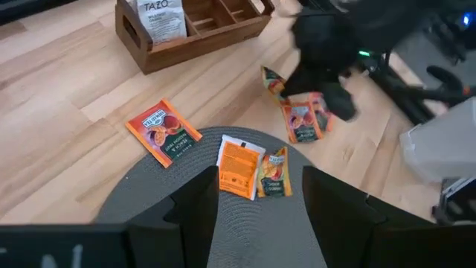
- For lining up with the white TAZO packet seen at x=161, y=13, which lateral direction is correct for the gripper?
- left
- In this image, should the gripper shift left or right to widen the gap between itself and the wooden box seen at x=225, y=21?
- right
